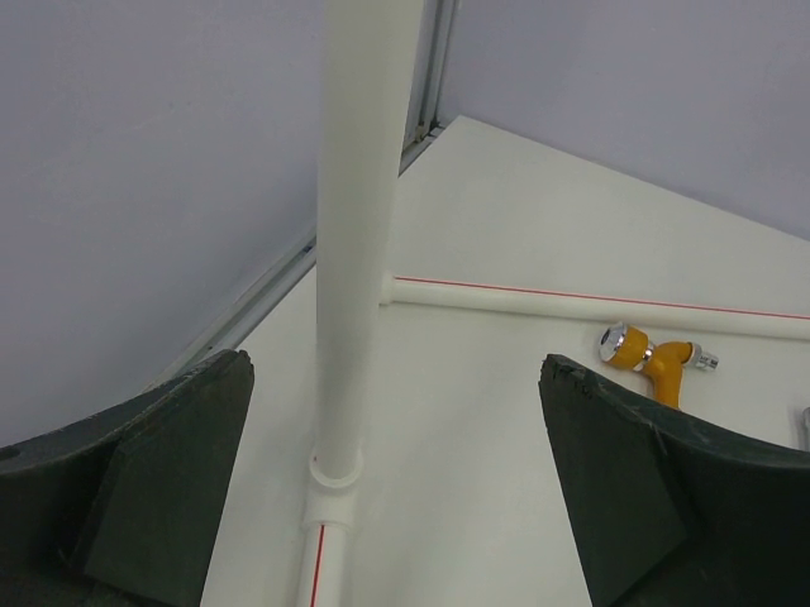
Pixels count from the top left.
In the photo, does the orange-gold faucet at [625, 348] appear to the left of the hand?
no

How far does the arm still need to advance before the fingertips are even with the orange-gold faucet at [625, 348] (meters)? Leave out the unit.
0.161

